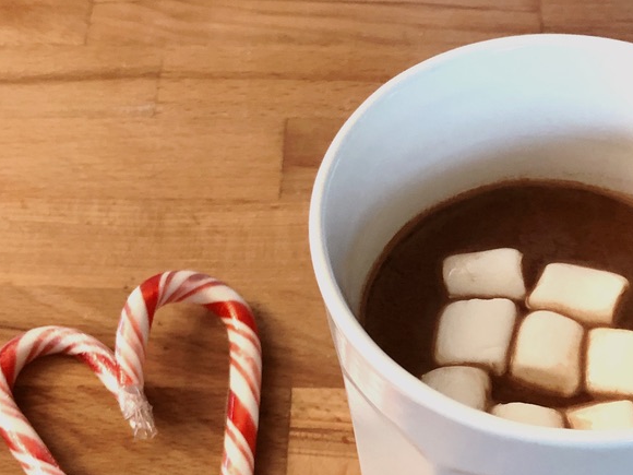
Operator: How far does the camera sit from the red and white striped candy cane at (229, 472)?
Robot: Roughly 31.8 cm.
Operator: How far away from the viewer does pixel (270, 139) sit?
Robot: Estimated at 38.6 cm.
Operator: What's the depth to the marshmallow pile?
Robot: The marshmallow pile sits about 28.3 cm away.
Operator: Estimate the distance from the camera to the white marshmallow at (578, 292).
Robot: About 29.1 cm.
Operator: Can you tell me whether the hot chocolate or the mug rim is closer to the camera?
Robot: the mug rim
Operator: From where this photo was taken, how far away is pixel (544, 348)?
Robot: Pixel (544, 348) sits about 28.2 cm away.
Operator: For pixel (157, 130) and pixel (103, 435), whose distance to the camera is larger?
Robot: Pixel (157, 130), by depth.
